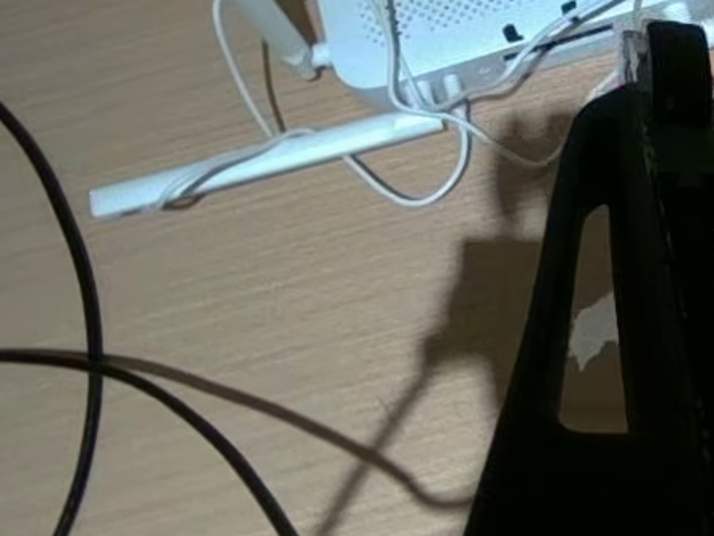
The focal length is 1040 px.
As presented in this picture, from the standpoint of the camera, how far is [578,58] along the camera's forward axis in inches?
19.31

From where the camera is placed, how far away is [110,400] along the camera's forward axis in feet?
1.686

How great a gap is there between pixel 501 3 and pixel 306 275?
0.519 feet

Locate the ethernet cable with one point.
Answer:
(88, 287)

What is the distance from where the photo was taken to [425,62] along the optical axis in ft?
1.592

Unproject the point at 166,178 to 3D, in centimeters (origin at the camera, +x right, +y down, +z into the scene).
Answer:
(-8.5, -4.2, 51.1)

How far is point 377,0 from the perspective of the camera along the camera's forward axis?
501mm

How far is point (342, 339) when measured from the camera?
19.38 inches

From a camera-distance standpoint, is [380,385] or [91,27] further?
[91,27]

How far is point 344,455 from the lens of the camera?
1.569 feet

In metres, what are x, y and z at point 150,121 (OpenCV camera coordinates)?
(-0.100, -0.075, 0.551)

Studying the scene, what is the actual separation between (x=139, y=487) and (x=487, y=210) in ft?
0.644

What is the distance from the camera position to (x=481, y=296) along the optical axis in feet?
1.579

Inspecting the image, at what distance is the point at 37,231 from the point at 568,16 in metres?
0.277

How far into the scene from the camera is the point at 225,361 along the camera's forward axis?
50.4 cm

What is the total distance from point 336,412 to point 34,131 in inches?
8.56
